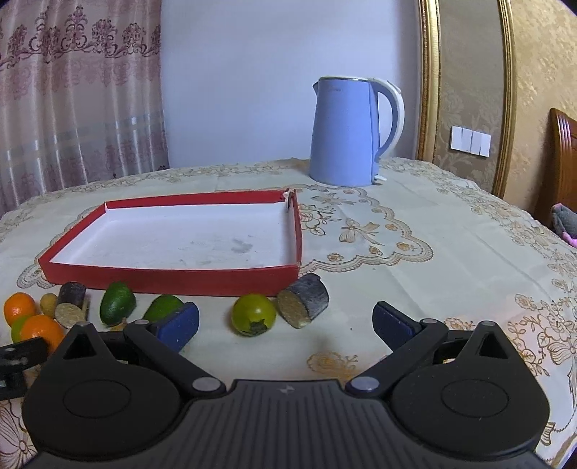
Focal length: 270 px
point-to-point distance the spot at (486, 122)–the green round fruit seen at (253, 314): 106.0 cm.
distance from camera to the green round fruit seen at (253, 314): 19.1 cm.
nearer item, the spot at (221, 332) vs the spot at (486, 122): The spot at (221, 332).
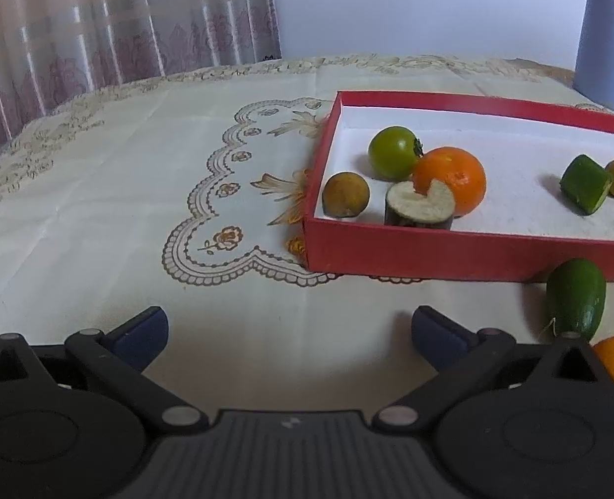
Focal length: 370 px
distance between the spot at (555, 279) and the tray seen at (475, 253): 4.4 cm.
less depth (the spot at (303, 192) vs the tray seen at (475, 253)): The tray seen at (475, 253).
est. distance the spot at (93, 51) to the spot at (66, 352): 87.0 cm.
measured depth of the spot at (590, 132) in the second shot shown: 26.7 cm.
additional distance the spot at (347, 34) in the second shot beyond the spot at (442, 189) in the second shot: 88.8 cm.
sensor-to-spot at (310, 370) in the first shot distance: 17.1 cm.
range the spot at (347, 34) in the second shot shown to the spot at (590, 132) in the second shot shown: 100.2 cm.
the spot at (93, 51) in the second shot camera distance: 66.5 cm.
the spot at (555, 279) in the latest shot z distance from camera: 14.6 cm.
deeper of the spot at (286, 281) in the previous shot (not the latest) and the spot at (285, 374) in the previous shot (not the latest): The spot at (286, 281) in the previous shot (not the latest).
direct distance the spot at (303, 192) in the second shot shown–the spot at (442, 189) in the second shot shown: 10.1 cm.
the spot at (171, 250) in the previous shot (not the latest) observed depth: 31.2 cm.
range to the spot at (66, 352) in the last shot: 8.2 cm.
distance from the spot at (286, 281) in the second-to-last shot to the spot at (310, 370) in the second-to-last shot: 8.4 cm.
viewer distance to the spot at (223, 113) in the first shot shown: 114.1 cm.
